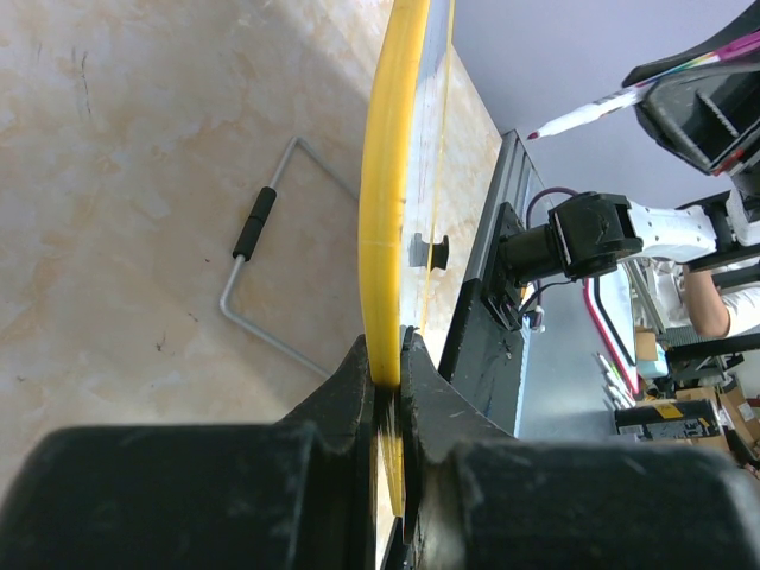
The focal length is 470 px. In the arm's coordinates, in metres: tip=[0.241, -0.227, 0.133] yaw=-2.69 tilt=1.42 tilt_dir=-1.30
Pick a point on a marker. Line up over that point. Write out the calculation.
Marker: pixel (629, 95)
Spot straight below the gripper: (193, 401)
Gap right in the image ≈ 0.121 m
Gap up in the image ≈ 0.162 m
Image right, in the arm's axes = (cos(yaw), sin(yaw)) = (cos(-2.69), sin(-2.69)) = (-0.900, -0.436)
Image up, in the arm's axes = (-sin(yaw), cos(yaw)) = (0.436, -0.900)
Move = gap right * image right + gap up * image up = 0.121 * (-0.900, -0.436) + 0.162 * (0.436, -0.900) = (-0.038, -0.199) m
Goal = tip + move = (0.241, -0.227) + (-0.038, -0.199) = (0.203, -0.426) m
Distance to move = sqrt((-0.038)^2 + (-0.199)^2) = 0.203 m
Lined up before moving (within 0.02 m)? 0.203 >= 0.02, so no
